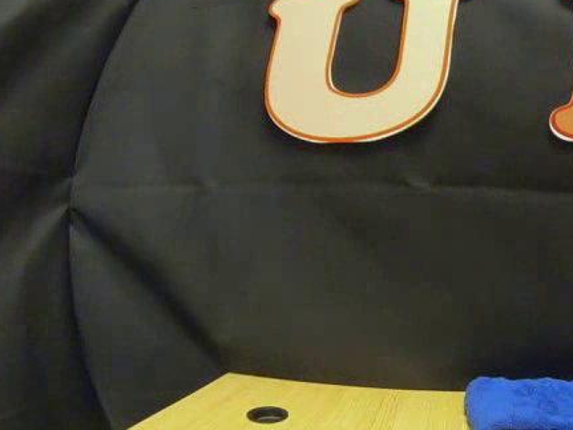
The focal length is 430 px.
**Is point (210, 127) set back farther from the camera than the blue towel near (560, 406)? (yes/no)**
Yes

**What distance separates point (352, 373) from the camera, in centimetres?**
60.4

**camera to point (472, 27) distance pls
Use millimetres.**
517

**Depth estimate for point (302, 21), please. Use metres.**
0.635

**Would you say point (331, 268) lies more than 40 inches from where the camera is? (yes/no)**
No

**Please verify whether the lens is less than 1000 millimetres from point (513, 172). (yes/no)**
Yes

